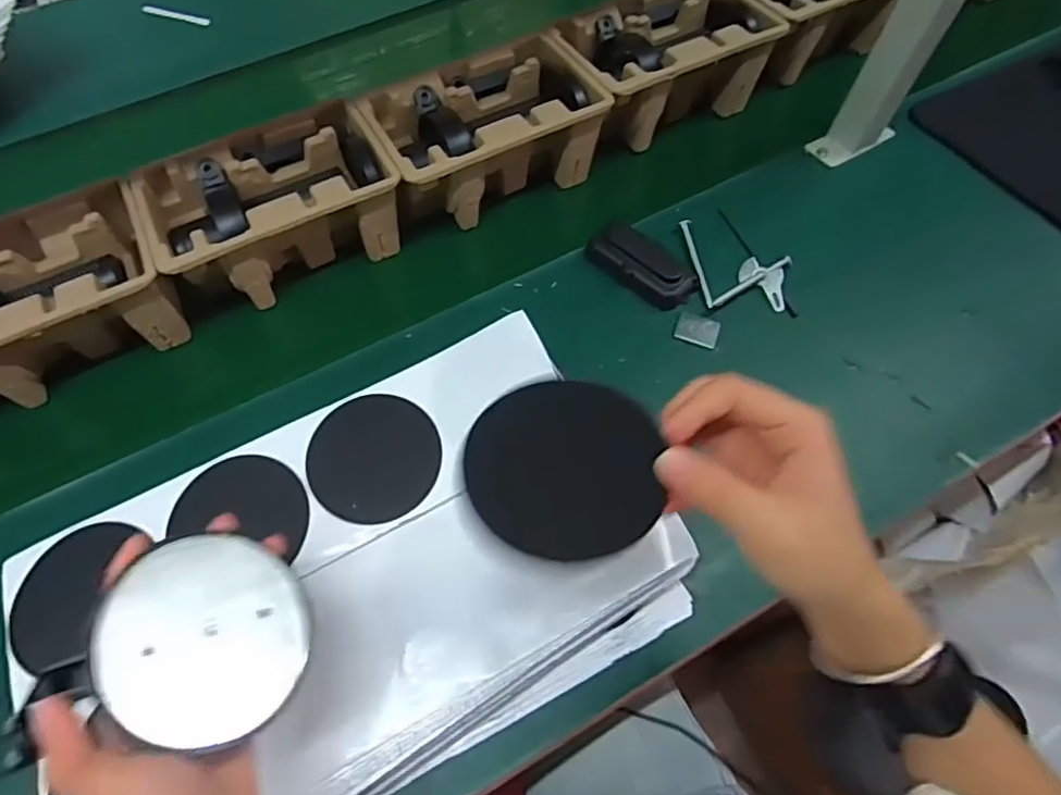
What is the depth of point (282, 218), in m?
0.567
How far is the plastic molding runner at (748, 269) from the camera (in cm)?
60.4
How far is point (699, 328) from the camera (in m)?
0.569
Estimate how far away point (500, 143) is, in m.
0.607
